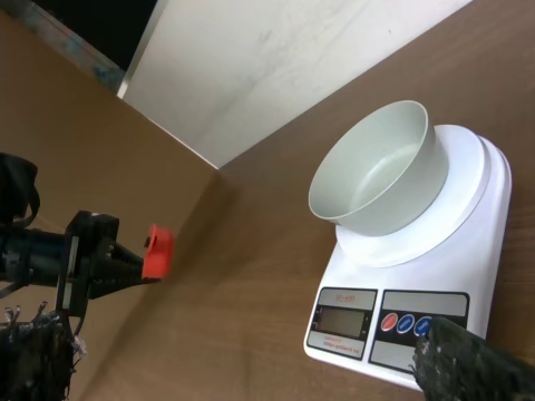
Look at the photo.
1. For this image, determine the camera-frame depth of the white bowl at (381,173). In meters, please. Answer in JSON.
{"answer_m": 0.342}
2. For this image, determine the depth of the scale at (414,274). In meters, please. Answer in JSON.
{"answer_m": 0.266}
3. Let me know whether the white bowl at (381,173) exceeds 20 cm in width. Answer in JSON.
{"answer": false}
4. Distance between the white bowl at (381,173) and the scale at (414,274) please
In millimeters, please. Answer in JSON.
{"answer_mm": 111}
